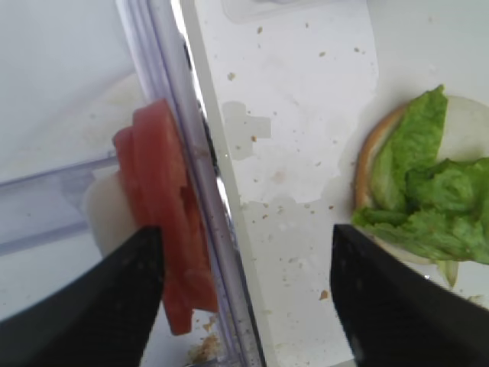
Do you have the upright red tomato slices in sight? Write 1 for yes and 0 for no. 1
